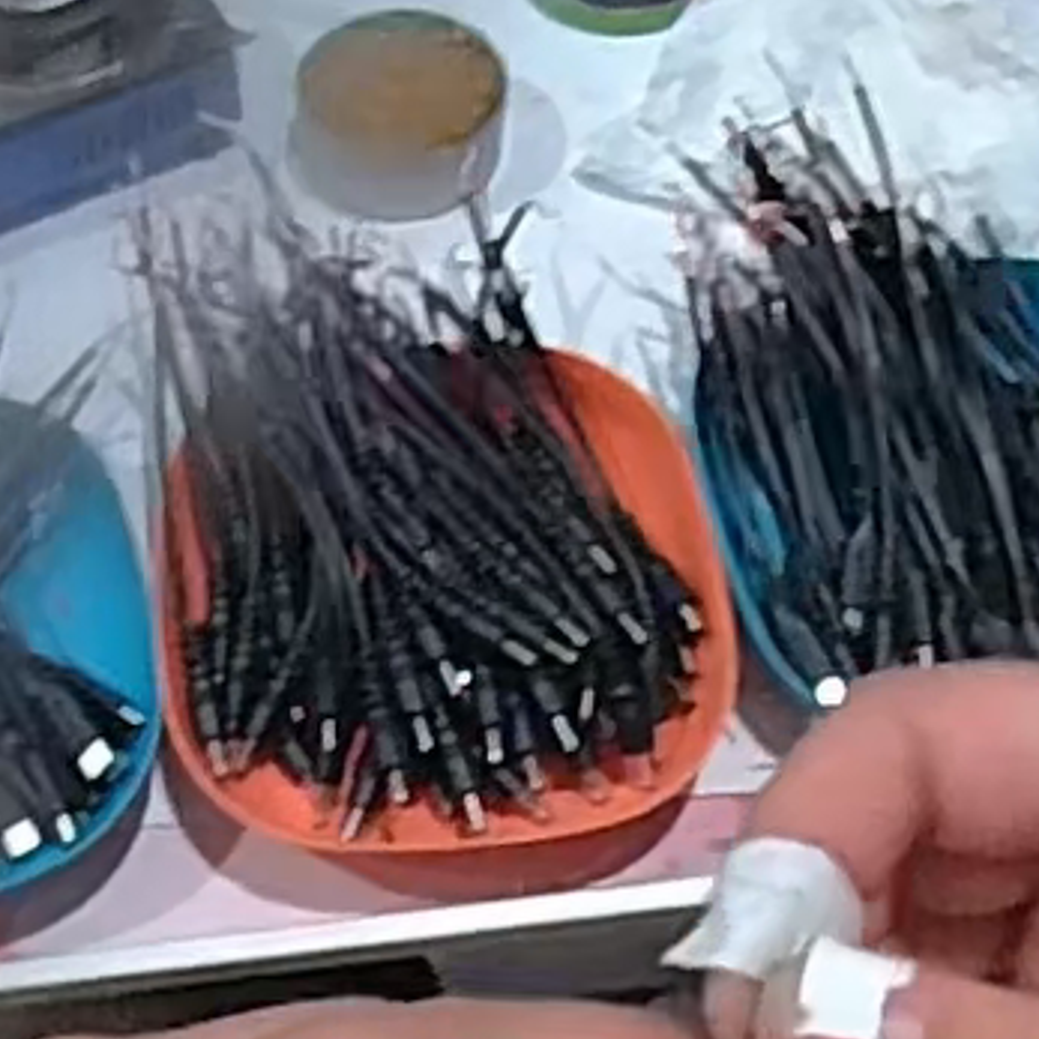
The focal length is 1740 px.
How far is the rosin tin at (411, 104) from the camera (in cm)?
53.4
